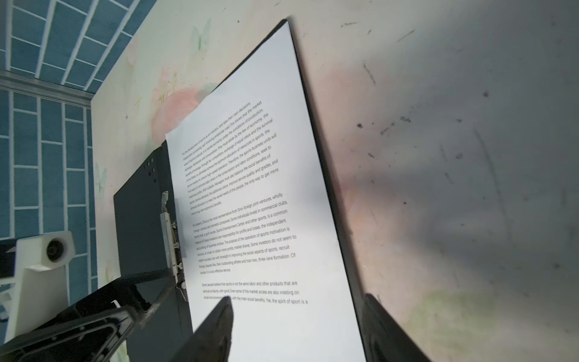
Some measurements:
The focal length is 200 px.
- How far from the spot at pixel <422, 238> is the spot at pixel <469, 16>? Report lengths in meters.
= 0.109
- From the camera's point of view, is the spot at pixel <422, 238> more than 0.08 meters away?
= yes
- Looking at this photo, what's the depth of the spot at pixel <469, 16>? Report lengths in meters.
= 0.102
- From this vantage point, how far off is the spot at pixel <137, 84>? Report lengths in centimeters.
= 35.2
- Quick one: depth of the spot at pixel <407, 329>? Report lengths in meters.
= 0.117
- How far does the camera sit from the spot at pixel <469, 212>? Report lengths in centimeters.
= 10.1
